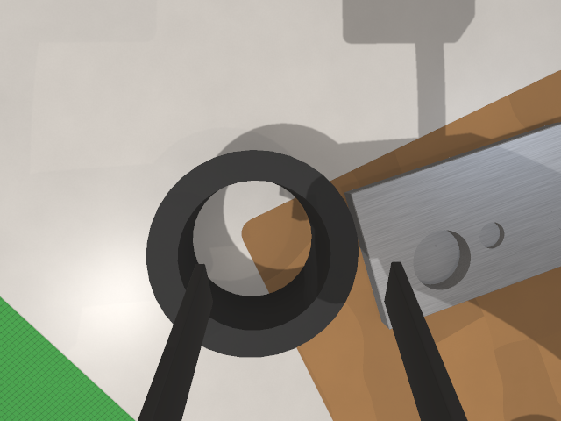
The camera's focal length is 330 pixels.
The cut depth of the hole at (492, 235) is 0.004 metres.
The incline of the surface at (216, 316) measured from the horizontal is 89 degrees.
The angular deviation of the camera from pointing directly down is 9 degrees.
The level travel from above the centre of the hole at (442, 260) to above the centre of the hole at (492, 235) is 0.037 metres.
